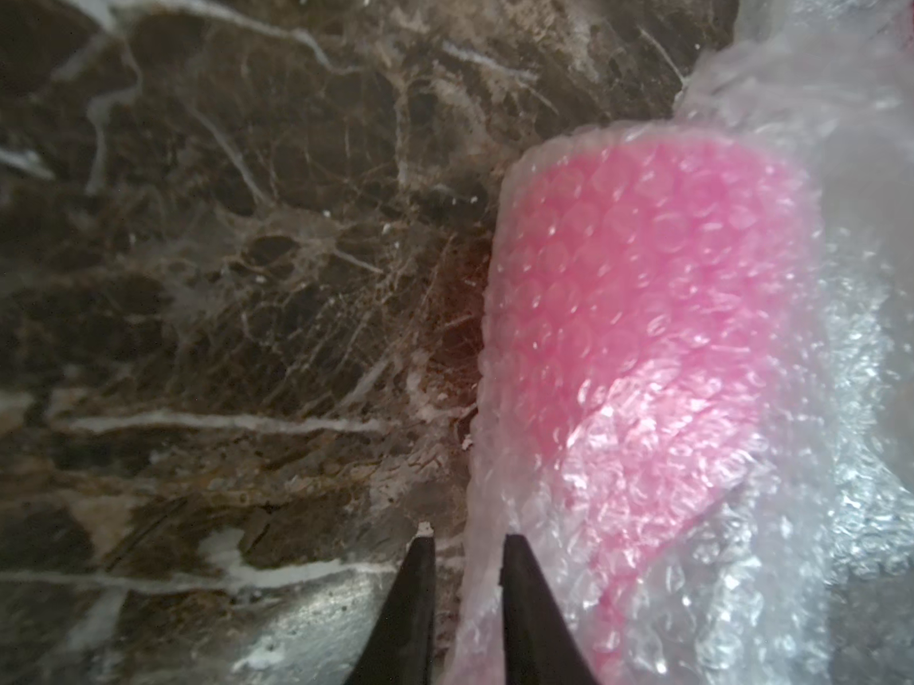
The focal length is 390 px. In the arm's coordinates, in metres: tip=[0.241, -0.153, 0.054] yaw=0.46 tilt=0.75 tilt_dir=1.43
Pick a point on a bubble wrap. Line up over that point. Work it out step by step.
Bubble wrap: pixel (726, 490)
Where the gripper would land: (407, 509)
Offset right in the image ≈ 0.071 m
Offset up in the image ≈ 0.013 m
Image right, in the arm's axes = (cos(yaw), sin(yaw)) = (cos(0.46), sin(0.46)) = (0.896, 0.444)
Image up, in the arm's axes = (-sin(yaw), cos(yaw)) = (-0.444, 0.896)
Move = offset right × image right + offset up × image up = 0.071 × (0.896, 0.444) + 0.013 × (-0.444, 0.896) = (0.058, 0.043) m
Target = tip + move = (0.241, -0.153) + (0.058, 0.043) = (0.299, -0.110) m
Distance to move = √(0.058² + 0.043²) = 0.072 m
Already lined up (within 0.02 m)? 0.072 ≥ 0.02, so no
